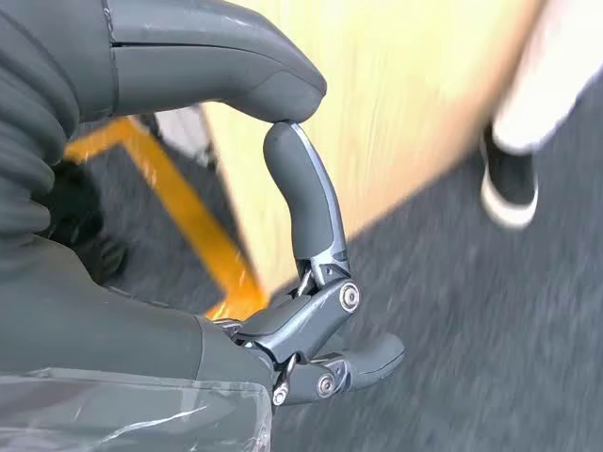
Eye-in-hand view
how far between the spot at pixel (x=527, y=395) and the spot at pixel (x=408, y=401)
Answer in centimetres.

Just about 15.0 cm.

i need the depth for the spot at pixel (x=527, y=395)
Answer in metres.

Looks like 0.480 m.

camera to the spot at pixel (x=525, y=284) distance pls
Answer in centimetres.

I'd estimate 53.6 cm.

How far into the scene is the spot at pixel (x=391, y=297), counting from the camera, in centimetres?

Around 53.5 cm.

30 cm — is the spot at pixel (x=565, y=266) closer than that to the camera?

no

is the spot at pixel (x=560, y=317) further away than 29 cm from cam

yes

